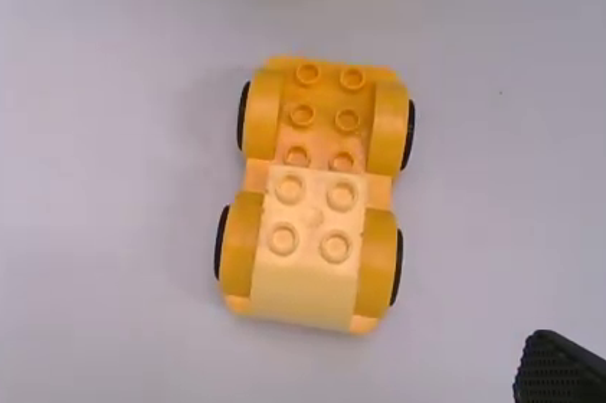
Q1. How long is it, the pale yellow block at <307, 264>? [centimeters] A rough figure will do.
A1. 5 cm.

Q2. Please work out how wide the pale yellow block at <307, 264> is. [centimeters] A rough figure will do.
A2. 3 cm.

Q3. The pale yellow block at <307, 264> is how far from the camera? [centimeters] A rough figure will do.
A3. 17 cm.

